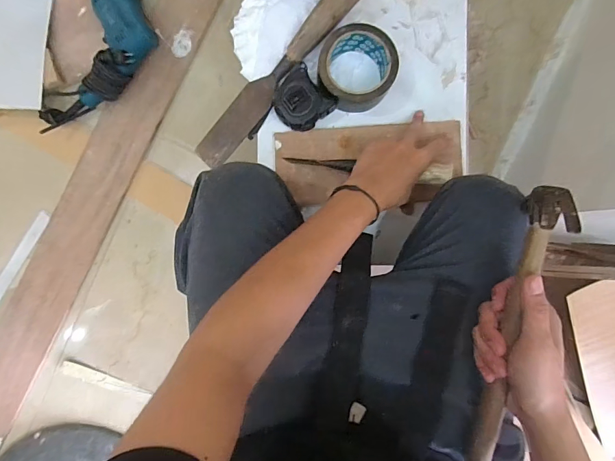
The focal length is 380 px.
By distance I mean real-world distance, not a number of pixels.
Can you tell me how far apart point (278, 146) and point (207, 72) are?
0.299m

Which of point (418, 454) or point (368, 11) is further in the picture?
point (368, 11)

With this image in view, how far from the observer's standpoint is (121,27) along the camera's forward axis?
0.678m

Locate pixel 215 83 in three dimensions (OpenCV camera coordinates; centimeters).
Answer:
(-17.4, -27.8, 71.8)

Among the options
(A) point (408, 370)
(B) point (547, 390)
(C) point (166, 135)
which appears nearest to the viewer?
(B) point (547, 390)

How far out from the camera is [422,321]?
0.385 metres

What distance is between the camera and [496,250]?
0.378m

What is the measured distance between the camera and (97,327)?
0.742 meters

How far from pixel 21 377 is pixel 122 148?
49.6 cm

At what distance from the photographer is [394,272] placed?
392mm

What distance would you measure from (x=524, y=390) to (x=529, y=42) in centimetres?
65.0

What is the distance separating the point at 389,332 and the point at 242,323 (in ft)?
0.574

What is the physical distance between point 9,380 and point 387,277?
0.801m

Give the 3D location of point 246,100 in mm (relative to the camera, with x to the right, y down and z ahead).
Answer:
(-87, -183, 537)

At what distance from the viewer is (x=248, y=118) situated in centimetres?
53.7

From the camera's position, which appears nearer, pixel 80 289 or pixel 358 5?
pixel 358 5

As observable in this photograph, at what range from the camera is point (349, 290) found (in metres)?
0.390

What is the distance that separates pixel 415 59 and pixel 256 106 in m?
0.227

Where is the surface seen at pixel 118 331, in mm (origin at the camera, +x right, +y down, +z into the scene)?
(-371, 200, 740)

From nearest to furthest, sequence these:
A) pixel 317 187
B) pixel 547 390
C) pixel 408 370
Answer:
pixel 547 390 → pixel 408 370 → pixel 317 187

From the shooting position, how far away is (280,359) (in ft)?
1.298

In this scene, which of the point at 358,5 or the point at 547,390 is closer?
the point at 547,390

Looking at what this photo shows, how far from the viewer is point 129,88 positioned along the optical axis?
726 mm
